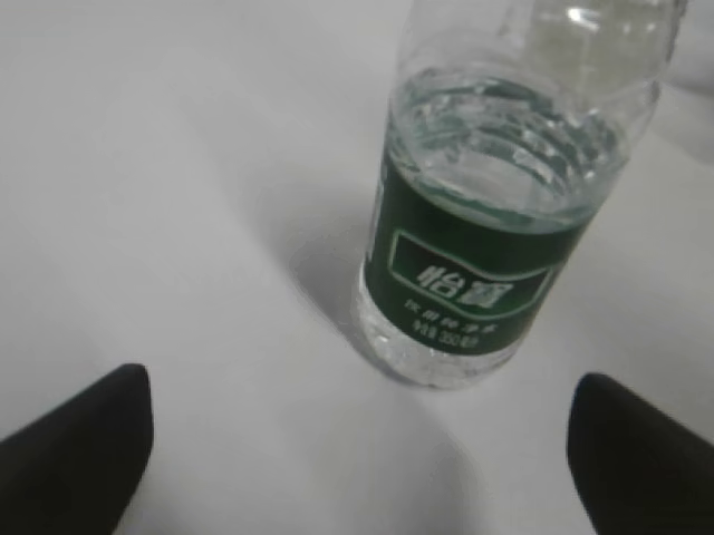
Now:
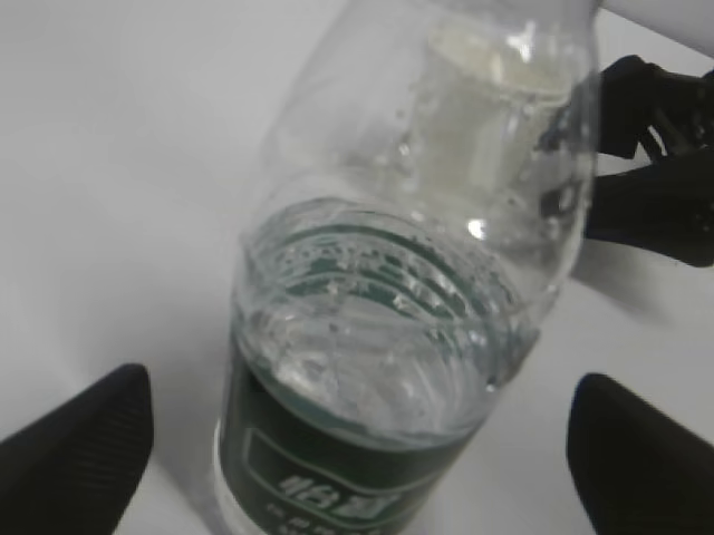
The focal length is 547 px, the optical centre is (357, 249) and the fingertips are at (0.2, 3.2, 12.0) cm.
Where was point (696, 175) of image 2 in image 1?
out of view
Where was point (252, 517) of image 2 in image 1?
[393, 319]
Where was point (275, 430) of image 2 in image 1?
[417, 225]
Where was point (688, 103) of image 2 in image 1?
out of view
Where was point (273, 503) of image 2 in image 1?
[411, 298]
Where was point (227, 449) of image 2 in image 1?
[372, 268]
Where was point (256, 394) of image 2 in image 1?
[403, 196]
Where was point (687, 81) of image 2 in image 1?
out of view
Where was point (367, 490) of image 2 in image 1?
[488, 276]
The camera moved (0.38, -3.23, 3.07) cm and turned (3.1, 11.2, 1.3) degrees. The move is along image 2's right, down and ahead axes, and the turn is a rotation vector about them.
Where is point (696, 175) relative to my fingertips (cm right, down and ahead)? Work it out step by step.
Same point in image 1: out of view, so can't triangulate
Depth by eye ≈ 22.7 cm
Right of the camera ≈ 13.9 cm
Down from the camera ≈ -3.0 cm
Offset = (right, down, depth) - fingertips = (13.9, -3.0, 22.7) - (0.2, 3.2, 12.0) = (13.7, -6.2, 10.7) cm
If I closed now, would that point be between the fingertips? no
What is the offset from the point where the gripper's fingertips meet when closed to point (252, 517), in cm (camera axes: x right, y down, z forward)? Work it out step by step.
Same point in image 1: (393, 319)
Lens distortion: small
Without the rotation = (393, 319) rotated by (-3.1, -11.2, -1.3) degrees = (287, 350)
Shift in y = 350 - 517 = -167 px
Pixels from centre = 350 - 249 = 101 px
Depth = (focal length * move down - pixels from centre * move ahead) / shift = (547 * (-3.23) - 101 * 3.07) / (-167) = (-1766.81 - 310.07) / (-167) = -2076.88 / (-167) = 12.4 cm
Right of the camera = (x - centre x) * depth / focal length = (252 - 357) * 12.4 / 547 = -2.4 cm
Down from the camera = (y - centre y) * depth / focal length = (517 - 249) * 12.4 / 547 = 6.1 cm
Offset = (right, down, depth) - fingertips = (-2.4, 6.1, 12.4) - (0.2, 3.2, 12.0) = (-2.6, 2.9, 0.4) cm
If I closed now, would that point be between the fingertips? no
